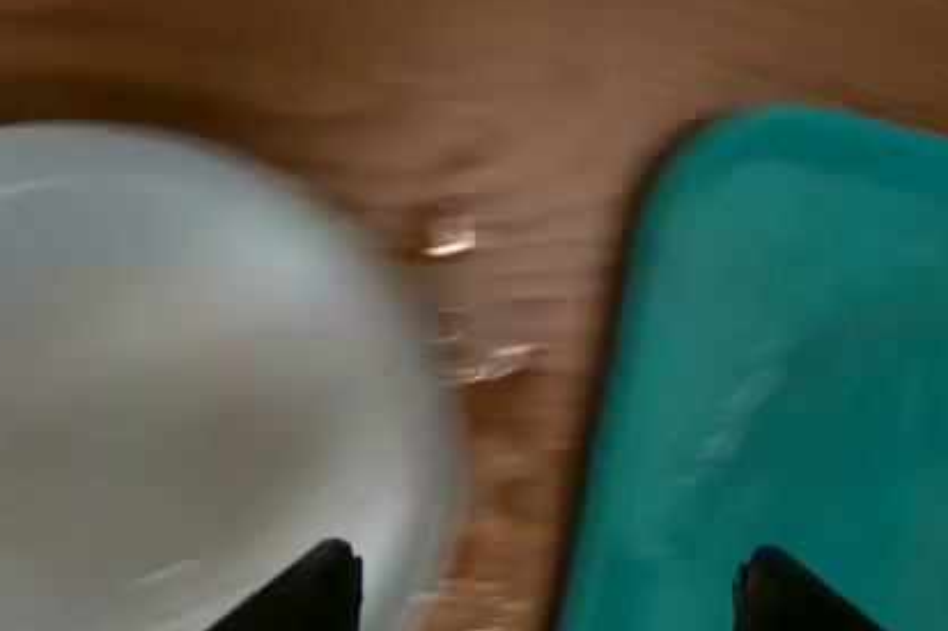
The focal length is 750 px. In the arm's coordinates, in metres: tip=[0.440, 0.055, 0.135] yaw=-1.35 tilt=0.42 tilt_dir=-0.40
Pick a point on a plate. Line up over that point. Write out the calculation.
Plate: pixel (131, 395)
Going straight down, the gripper lands at: (434, 370)
Offset right in the picture ≈ -0.086 m
Offset up in the picture ≈ -0.003 m
Picture right, in the arm's axes = (cos(yaw), sin(yaw)) = (cos(-1.35), sin(-1.35)) = (0.219, -0.976)
Picture up, in the arm's axes = (-sin(yaw), cos(yaw)) = (0.976, 0.219)
Move = offset right × picture right + offset up × picture up = -0.086 × (0.219, -0.976) + (-0.003) × (0.976, 0.219) = (-0.022, 0.083) m
Goal = tip + move = (0.440, 0.055) + (-0.022, 0.083) = (0.418, 0.138) m
Distance to move = √((-0.022)² + 0.083²) = 0.086 m
Lined up before the move (within 0.02 m)? 0.086 ≥ 0.02, so no
